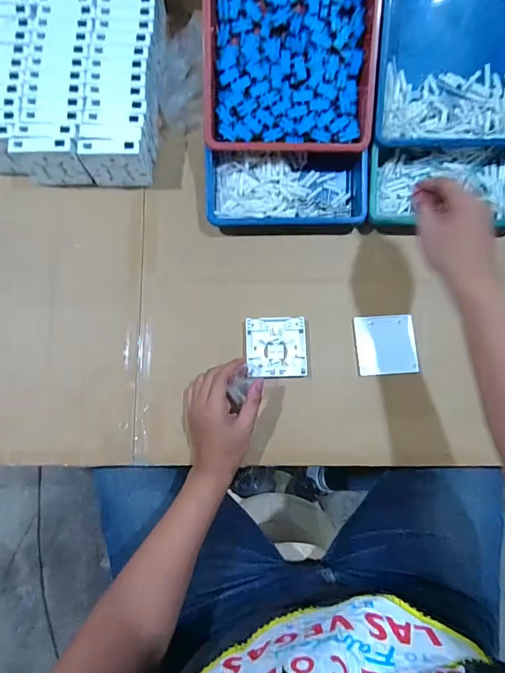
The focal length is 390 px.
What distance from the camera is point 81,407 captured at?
56.2 centimetres

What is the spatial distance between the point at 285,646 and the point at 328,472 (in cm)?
72.5

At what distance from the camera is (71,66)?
55.0 cm

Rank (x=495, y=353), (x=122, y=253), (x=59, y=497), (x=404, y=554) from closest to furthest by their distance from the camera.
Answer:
1. (x=495, y=353)
2. (x=404, y=554)
3. (x=122, y=253)
4. (x=59, y=497)

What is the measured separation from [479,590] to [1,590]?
1.320 m

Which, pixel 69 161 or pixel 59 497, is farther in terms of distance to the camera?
pixel 59 497

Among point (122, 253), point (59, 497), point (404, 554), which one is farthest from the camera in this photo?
point (59, 497)

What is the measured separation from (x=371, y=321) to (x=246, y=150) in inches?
12.49

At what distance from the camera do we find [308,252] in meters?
0.620

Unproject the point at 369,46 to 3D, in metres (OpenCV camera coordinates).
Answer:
(0.158, -0.394, 0.531)

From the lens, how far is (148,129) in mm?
566

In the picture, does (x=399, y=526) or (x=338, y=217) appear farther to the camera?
(x=338, y=217)

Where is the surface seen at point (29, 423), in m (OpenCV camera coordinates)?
(-0.323, 0.125, 0.555)

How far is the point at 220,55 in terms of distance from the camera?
54.8 centimetres

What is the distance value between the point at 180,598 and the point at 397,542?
0.295m

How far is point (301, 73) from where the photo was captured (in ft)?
1.807

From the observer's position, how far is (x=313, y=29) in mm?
537

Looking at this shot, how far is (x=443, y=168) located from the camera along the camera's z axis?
597 millimetres

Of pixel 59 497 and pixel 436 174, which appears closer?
pixel 436 174

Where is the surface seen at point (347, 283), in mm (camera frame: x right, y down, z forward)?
(145, -82, 604)

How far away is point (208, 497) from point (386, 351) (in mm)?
323

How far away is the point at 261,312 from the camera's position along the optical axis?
0.624 m

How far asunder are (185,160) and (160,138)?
5.7 cm
